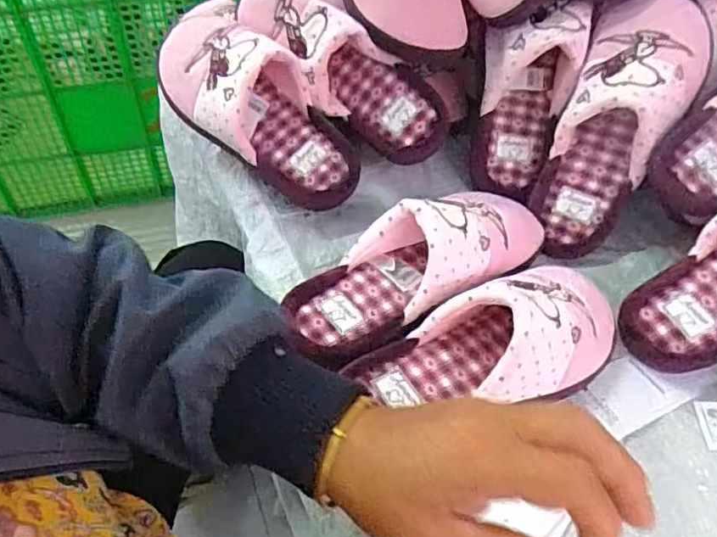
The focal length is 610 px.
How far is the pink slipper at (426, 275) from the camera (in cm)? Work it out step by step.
Edges: (298, 344), (531, 212)
Physical size across the view ≈ 21.6 cm
Size in the image = sqrt((531 - 298)^2 + (344 - 212)^2) = 268 px
Distance from the camera = focal length * physical size / size in the image = 610 * 21.6 / 268 = 49.2 cm
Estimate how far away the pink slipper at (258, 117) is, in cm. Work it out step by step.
Edges: (171, 28), (355, 189)
Physical size across the view ≈ 22.9 cm
Size in the image = sqrt((355 - 171)^2 + (189 - 28)^2) = 244 px
Distance from the camera = focal length * physical size / size in the image = 610 * 22.9 / 244 = 57.2 cm
